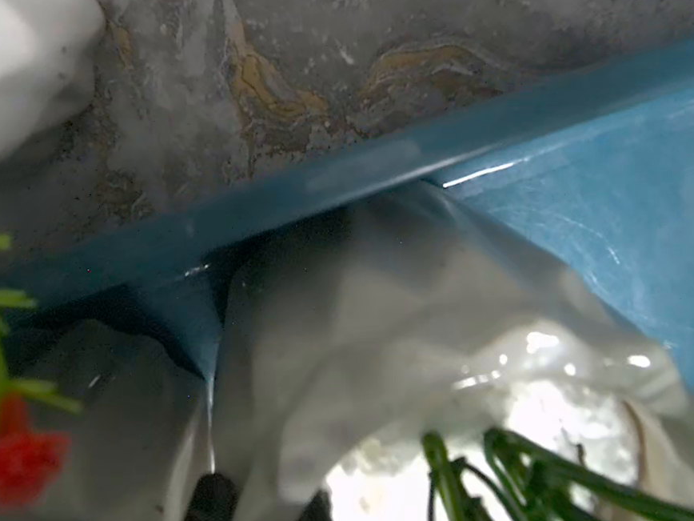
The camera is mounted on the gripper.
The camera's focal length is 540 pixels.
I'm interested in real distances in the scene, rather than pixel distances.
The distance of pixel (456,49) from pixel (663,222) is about 84 mm.
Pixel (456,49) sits 156 mm from the camera.
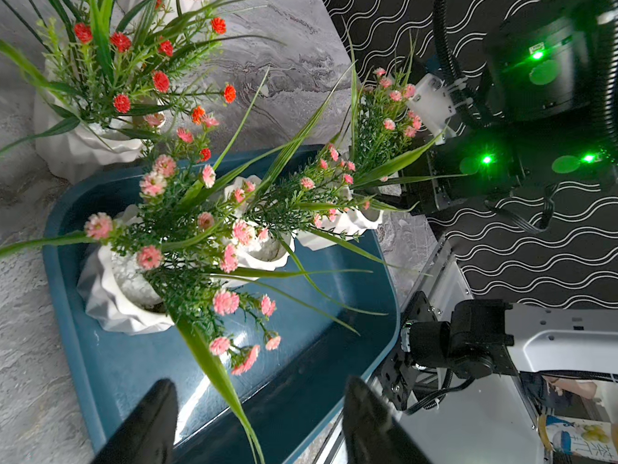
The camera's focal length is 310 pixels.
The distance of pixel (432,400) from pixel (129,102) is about 545 mm.
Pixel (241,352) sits 171 mm from the camera.
